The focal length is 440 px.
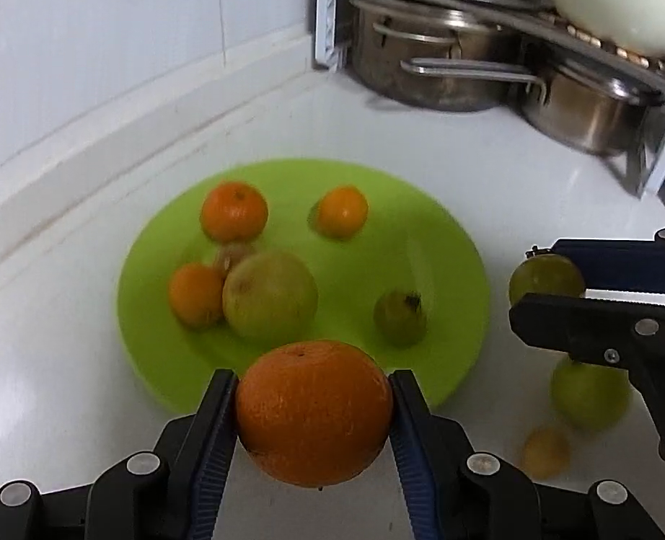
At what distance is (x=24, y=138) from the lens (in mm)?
264

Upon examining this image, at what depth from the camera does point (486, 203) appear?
342 millimetres

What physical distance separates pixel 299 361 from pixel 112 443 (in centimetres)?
15.6

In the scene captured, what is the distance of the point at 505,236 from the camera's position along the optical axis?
317 millimetres

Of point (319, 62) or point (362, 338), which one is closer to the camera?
point (362, 338)

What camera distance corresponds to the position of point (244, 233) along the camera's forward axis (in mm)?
275

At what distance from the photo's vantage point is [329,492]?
0.190 meters

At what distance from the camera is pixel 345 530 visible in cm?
17.8

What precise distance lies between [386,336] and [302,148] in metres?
0.214

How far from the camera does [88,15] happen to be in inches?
10.11

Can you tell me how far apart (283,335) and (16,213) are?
0.766 ft

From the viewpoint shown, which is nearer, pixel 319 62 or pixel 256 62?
pixel 256 62

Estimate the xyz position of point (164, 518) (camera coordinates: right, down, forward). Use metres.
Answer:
(-0.029, 0.044, 0.065)

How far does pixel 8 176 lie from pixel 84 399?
0.184 m

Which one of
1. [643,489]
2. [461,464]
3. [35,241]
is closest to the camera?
[461,464]

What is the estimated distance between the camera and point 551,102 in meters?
0.405

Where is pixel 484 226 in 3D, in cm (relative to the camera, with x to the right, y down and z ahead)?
(11.5, -3.3, 32.2)

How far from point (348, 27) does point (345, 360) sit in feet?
1.574

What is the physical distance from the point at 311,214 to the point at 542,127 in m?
0.297

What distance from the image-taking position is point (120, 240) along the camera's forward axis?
0.972 feet

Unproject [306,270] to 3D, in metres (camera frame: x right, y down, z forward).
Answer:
(-0.013, 0.000, 0.229)

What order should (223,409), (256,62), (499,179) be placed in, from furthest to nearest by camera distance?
(256,62) > (499,179) > (223,409)

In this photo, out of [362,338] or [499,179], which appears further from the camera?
[499,179]
